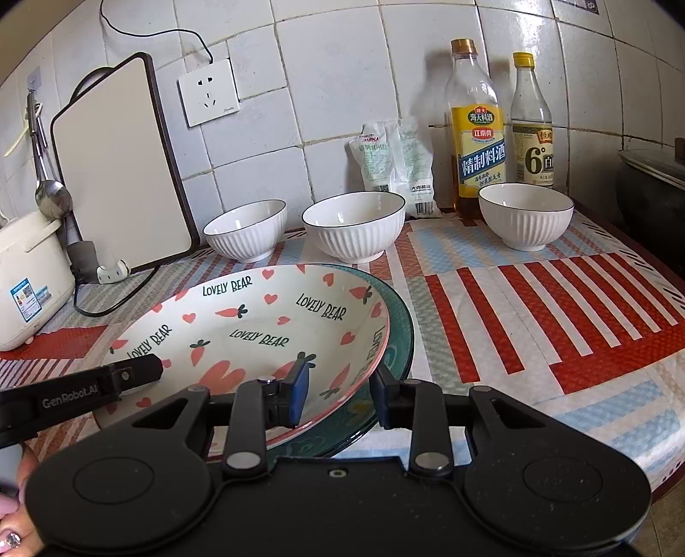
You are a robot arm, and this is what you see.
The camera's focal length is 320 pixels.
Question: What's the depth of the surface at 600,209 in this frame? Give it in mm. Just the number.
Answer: 446

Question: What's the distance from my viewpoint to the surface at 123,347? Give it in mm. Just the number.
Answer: 198

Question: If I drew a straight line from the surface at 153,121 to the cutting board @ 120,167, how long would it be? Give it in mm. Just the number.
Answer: 101

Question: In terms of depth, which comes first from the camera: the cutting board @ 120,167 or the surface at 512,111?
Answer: surface at 512,111

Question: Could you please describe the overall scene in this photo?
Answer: A black gripper reaches over a kitchen surface covered with a patterned cloth, with a heart-decorated plate resting on a teal one in front of it. Three white ribbed bowls, two bottles and a plastic packet stand further back near a tiled wall. A cutting board leans on the left beside a white appliance, and a dark lidded pot is on the right.

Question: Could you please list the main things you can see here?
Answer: I can see two stacked plates, three white bowls, two bottles, a plastic packet, a cutting board, a ladle, a wall socket, a white appliance, a dark lidded pot, a patterned cloth and a black gripper.

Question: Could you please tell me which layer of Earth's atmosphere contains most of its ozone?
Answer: Most of Earth's ozone is found in the stratosphere.

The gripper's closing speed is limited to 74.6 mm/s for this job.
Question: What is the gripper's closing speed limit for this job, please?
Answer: 74.6 mm/s

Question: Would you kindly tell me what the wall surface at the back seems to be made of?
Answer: It seems to be made of glazed ceramic tiles.

